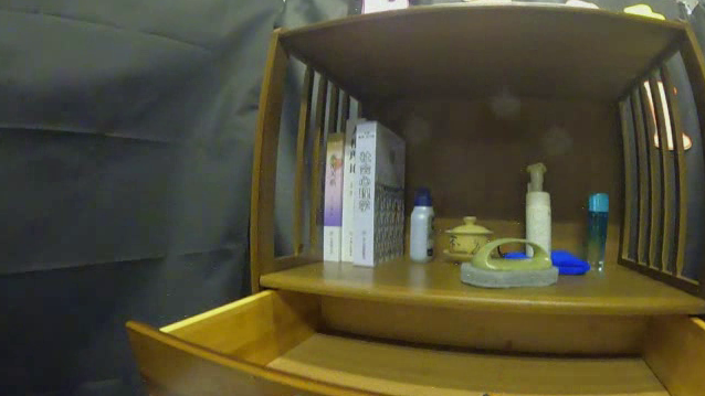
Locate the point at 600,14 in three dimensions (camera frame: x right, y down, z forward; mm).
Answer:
(272, -265, 293)

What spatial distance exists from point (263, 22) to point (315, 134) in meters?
1.007

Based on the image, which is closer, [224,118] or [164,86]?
[164,86]

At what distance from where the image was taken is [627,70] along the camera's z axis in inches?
16.09

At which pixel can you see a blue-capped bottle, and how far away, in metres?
[597,229], 0.493 metres

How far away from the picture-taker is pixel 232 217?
1.050 m

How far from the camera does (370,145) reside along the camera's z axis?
0.545 metres

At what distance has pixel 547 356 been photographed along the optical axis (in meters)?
0.378

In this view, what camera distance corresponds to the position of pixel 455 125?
69.6cm

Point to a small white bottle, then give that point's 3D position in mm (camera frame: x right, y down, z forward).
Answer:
(421, 226), at (110, 51, 568)

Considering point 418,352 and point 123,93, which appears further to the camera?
point 123,93

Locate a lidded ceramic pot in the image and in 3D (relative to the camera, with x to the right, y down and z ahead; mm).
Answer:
(466, 238), at (179, 71, 543)

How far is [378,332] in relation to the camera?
484 mm

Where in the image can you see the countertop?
(379, 281)

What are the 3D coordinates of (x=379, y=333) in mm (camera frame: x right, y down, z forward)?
(36, 222, 483)

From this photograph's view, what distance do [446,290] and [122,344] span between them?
2.682 ft

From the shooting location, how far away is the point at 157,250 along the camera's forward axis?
843mm

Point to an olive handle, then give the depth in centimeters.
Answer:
(508, 264), 38.8 centimeters

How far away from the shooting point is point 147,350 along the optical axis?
0.781ft

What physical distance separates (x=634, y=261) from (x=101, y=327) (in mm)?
1126

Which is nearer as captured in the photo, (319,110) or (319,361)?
(319,361)

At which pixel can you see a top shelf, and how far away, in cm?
[484, 42], 43.8 cm

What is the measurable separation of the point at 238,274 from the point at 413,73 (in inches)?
30.78
